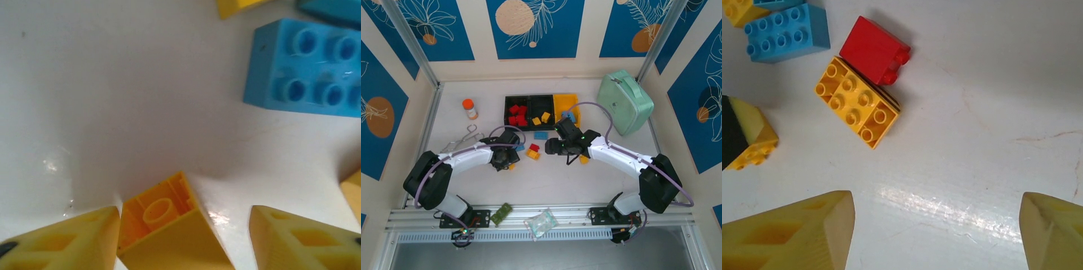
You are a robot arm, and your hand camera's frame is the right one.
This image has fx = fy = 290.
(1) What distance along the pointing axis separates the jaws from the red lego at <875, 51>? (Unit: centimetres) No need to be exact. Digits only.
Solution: 12
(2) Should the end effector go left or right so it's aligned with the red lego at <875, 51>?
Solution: left
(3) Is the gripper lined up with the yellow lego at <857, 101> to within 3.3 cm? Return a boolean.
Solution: False
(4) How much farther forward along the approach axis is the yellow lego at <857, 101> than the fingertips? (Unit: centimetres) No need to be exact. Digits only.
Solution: 10
